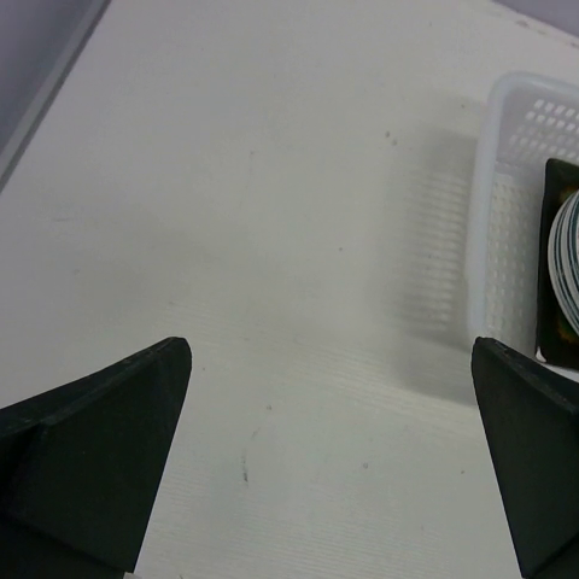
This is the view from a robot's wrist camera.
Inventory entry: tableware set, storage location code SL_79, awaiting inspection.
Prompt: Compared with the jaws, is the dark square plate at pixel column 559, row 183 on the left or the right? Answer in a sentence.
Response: Relative to the gripper, the dark square plate at pixel column 559, row 183 is on the right.

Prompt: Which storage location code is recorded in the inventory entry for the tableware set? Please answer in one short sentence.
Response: The recorded storage location code is SL_79.

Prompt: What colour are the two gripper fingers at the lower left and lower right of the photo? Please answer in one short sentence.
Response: The gripper fingers are black.

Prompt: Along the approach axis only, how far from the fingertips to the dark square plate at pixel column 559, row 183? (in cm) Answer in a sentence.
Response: Projected onto the approach axis, the distance from the fingertips to the dark square plate at pixel column 559, row 183 comes to 28.1 centimetres.

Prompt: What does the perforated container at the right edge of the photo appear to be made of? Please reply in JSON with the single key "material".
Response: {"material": "plastic"}

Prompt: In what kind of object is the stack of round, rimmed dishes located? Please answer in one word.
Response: Basket

